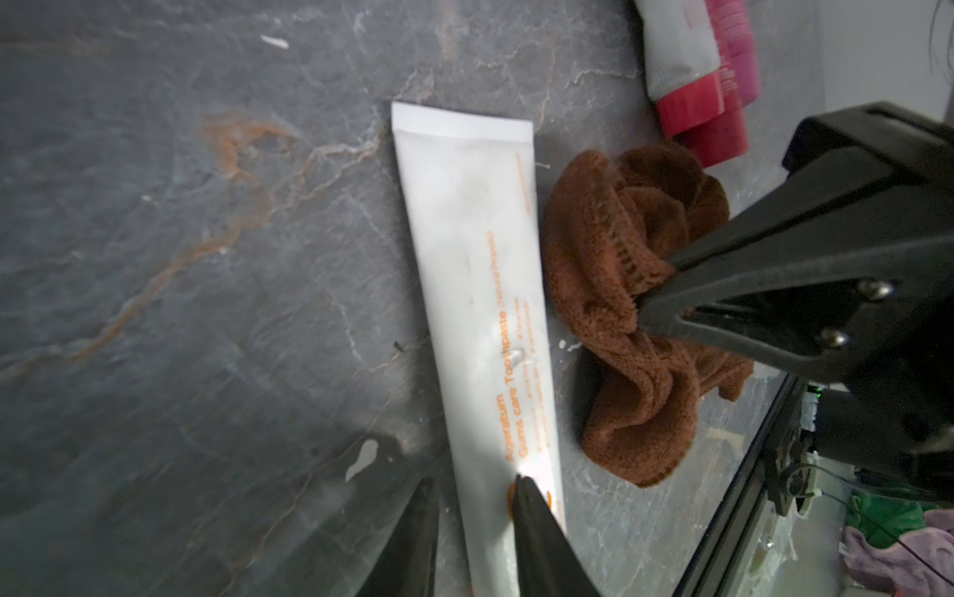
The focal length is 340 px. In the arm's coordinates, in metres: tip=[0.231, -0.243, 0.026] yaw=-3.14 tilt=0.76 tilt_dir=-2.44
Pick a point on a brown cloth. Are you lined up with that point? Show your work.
Brown cloth: at (610, 289)
Spot straight below the gripper: (460, 479)
Gap right in the image: about 0.048 m
Gap up in the image: about 0.054 m
Image right, in the arm's axes = (cos(yaw), sin(yaw)) = (cos(-3.14), sin(-3.14)) = (-1.000, -0.002)
Image up, in the arm's axes = (-sin(yaw), cos(yaw)) = (0.002, -1.000)
Move = gap right * image right + gap up * image up = 0.048 * (-1.000, -0.002) + 0.054 * (0.002, -1.000) = (-0.048, -0.054) m
New position = tip + move = (0.231, -0.243) + (-0.048, -0.054) = (0.183, -0.297) m
Length of the move = sqrt((-0.048)^2 + (-0.054)^2) = 0.072 m
Lined up (within 0.02 m)? 0.072 >= 0.02, so no
